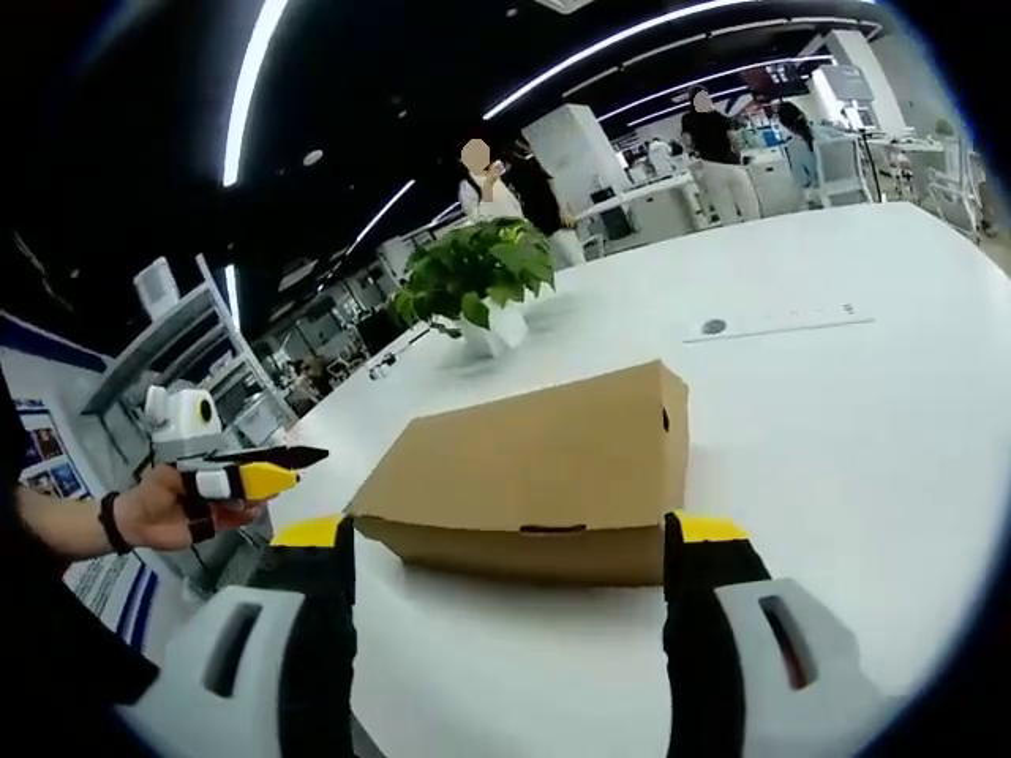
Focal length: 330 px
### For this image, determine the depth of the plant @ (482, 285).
About 617 mm.

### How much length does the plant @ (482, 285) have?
Around 347 mm long.

